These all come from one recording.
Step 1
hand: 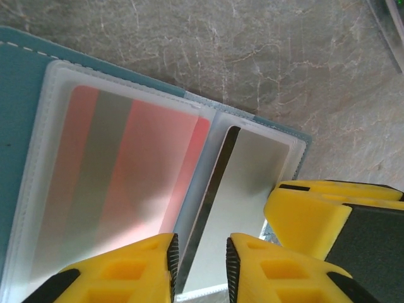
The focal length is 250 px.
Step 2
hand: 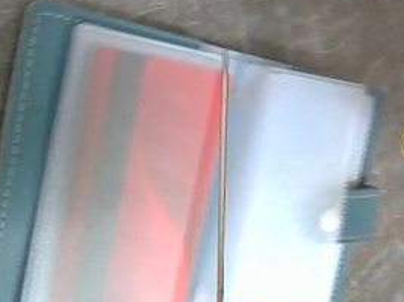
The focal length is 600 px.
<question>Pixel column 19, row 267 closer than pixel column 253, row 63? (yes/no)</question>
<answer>Yes.</answer>
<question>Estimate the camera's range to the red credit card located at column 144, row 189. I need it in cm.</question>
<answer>In camera coordinates, the red credit card located at column 144, row 189 has a depth of 18.6 cm.</answer>
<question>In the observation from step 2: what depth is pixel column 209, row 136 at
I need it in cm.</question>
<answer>Pixel column 209, row 136 sits 19.7 cm from the camera.</answer>
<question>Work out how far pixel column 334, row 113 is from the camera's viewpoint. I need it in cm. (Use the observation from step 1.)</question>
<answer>The distance from the camera to pixel column 334, row 113 is 16.8 cm.</answer>
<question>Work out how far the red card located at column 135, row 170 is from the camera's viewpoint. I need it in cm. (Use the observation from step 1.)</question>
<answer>The red card located at column 135, row 170 sits 9.0 cm from the camera.</answer>
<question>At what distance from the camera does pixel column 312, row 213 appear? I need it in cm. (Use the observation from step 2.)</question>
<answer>Judging by eye, pixel column 312, row 213 is 23.2 cm from the camera.</answer>
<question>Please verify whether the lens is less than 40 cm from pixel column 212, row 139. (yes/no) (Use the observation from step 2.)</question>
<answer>Yes.</answer>
